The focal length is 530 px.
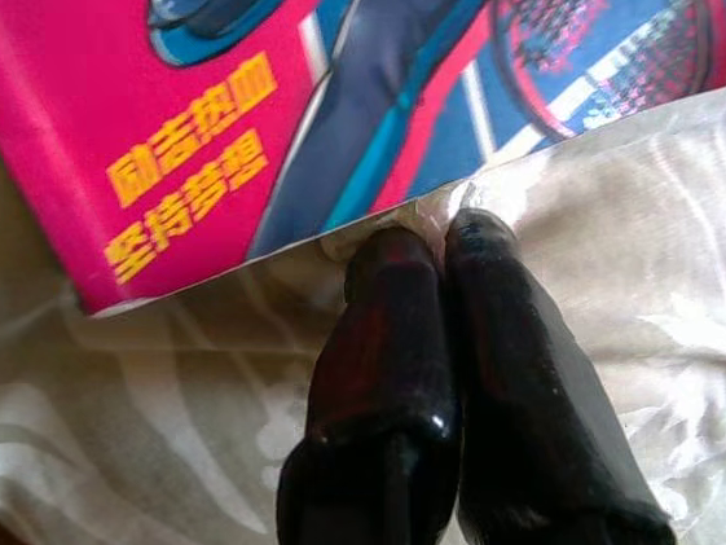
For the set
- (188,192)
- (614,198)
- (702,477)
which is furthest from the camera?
(702,477)

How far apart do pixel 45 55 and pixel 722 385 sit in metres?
0.161

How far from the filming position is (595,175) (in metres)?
0.102

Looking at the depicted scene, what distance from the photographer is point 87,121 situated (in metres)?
0.066

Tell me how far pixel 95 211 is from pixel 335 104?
0.120 feet

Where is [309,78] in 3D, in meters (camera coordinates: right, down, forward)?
(-0.008, -0.028, 0.076)

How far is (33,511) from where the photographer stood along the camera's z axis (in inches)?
4.10

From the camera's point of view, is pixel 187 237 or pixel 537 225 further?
pixel 537 225

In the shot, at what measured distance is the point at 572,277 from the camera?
107 millimetres

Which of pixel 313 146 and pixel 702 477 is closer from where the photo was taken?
pixel 313 146

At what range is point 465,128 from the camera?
3.25 inches

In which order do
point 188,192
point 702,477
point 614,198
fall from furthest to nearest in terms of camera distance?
point 702,477
point 614,198
point 188,192

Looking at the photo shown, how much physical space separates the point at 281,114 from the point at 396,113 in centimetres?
1.7

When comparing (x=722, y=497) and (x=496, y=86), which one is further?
(x=722, y=497)

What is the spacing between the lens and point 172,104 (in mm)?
70

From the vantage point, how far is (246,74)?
7.3 cm

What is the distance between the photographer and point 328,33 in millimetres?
75

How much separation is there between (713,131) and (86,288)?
0.120 meters

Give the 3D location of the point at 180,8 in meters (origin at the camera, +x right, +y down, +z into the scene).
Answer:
(-0.023, -0.034, 0.067)

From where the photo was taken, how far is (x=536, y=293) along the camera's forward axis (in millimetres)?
83

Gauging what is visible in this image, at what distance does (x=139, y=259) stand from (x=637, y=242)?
0.096 meters

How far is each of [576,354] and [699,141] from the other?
65 millimetres

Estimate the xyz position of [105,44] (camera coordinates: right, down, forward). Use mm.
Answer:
(-31, -28, 64)
